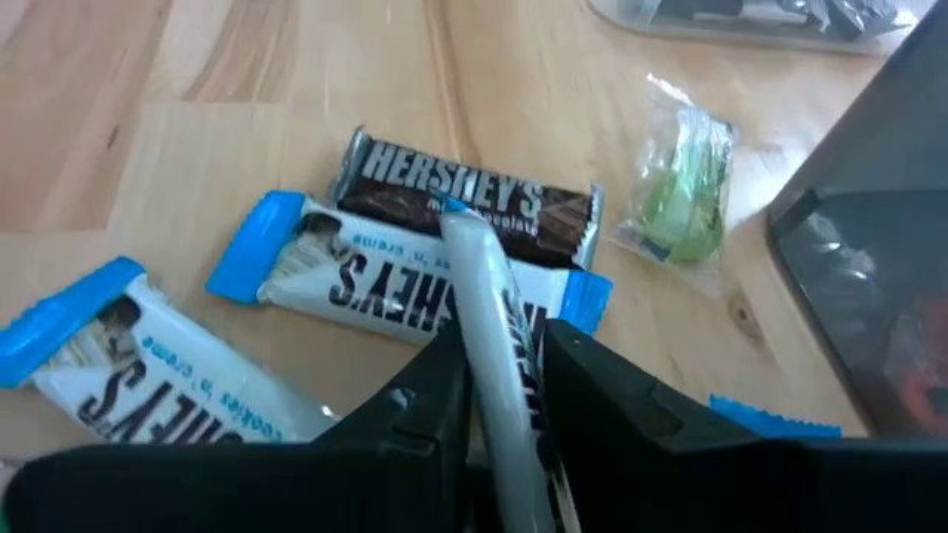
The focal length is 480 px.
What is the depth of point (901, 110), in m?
0.11
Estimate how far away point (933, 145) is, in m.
0.10
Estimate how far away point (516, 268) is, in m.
0.12
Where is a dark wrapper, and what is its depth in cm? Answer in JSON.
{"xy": [541, 216], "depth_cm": 13.6}
